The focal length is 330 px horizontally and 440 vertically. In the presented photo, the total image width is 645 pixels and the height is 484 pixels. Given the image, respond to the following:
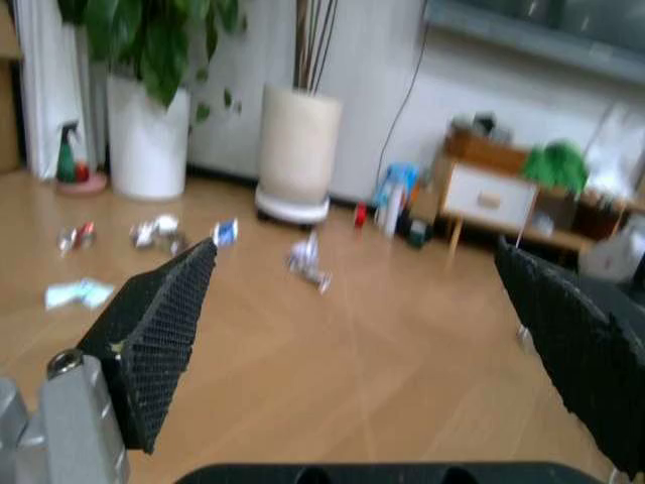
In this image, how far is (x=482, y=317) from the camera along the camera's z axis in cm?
131.8

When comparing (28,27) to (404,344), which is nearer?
(404,344)

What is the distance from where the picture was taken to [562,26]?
180.6 cm

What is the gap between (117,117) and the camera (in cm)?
150.3

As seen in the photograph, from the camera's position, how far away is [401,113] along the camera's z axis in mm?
2015

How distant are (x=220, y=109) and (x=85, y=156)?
2.458 feet

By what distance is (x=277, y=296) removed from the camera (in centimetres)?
114.1

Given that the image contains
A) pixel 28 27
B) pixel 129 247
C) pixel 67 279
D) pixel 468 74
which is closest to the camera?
pixel 67 279

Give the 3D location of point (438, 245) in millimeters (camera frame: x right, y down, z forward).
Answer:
(704, 8, 1931)

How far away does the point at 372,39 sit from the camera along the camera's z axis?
75.43 inches

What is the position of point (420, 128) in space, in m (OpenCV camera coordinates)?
(0.629, -0.540, 2.036)

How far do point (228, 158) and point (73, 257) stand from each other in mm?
1135

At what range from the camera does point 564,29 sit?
1.81m

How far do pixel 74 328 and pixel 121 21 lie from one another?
93.6 cm

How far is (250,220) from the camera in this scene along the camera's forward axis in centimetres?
167.2

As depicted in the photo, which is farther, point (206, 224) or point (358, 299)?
point (206, 224)

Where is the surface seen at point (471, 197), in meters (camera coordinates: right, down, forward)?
(0.834, -0.193, 1.796)

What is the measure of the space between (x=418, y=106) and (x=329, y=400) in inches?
63.82

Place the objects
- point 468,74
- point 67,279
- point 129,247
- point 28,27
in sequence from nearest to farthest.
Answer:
1. point 67,279
2. point 129,247
3. point 28,27
4. point 468,74

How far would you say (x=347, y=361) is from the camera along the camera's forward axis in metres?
0.94

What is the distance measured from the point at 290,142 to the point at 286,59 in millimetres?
625

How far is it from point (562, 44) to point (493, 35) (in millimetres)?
397

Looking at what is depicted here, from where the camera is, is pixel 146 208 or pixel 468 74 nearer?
pixel 146 208
